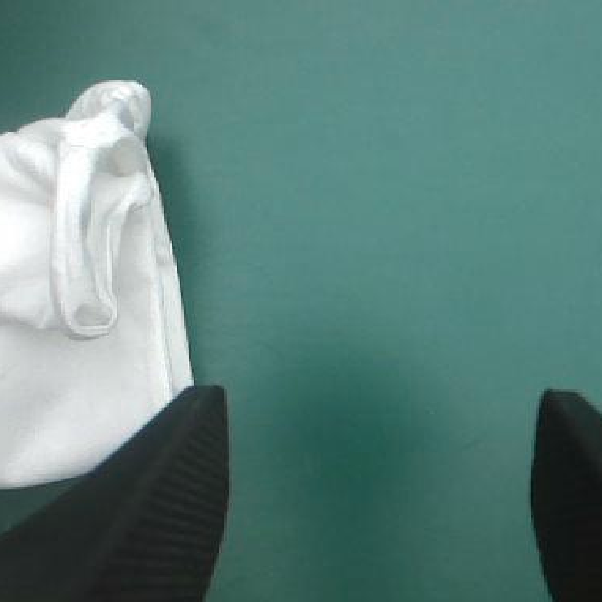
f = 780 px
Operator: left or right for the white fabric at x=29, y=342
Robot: left
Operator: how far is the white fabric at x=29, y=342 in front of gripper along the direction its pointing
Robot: 14.1 cm
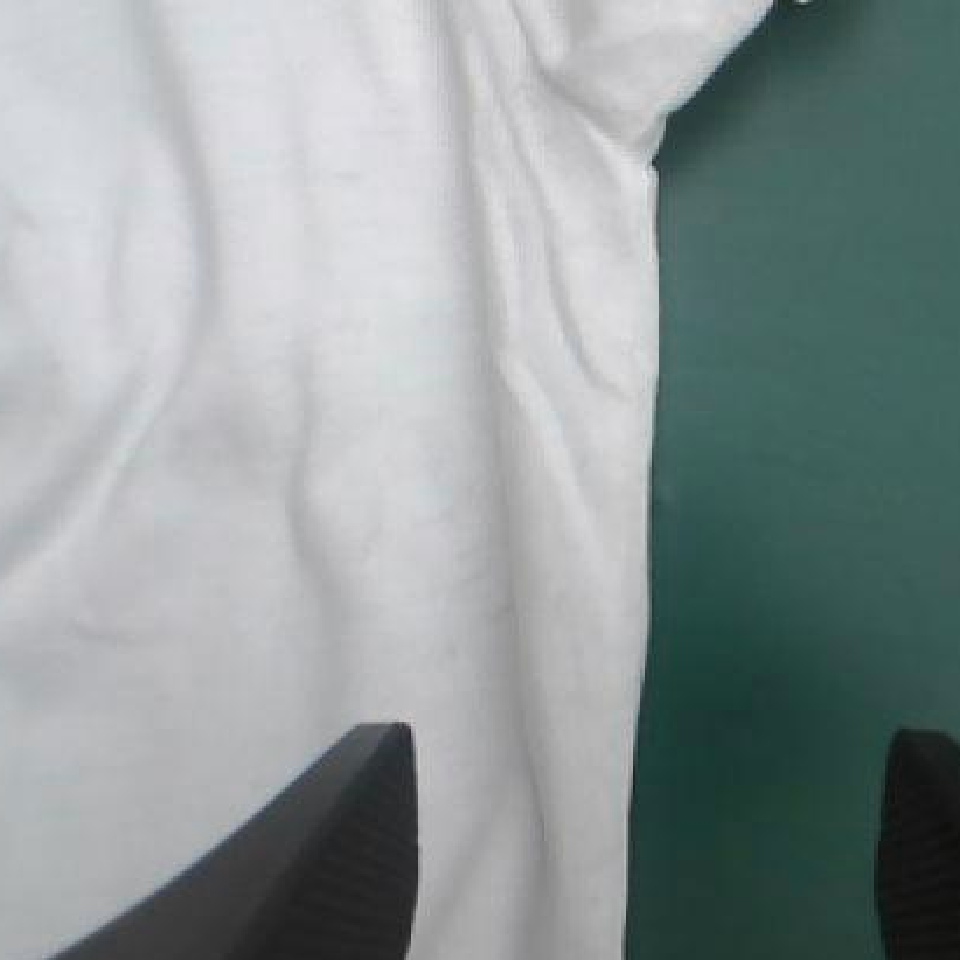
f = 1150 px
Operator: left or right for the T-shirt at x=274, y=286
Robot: left
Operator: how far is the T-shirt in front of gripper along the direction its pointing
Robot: 10.5 cm
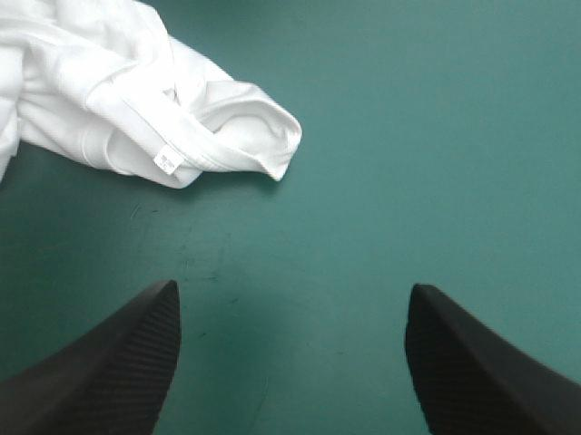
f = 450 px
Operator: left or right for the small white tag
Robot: left
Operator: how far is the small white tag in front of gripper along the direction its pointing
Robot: 19.9 cm
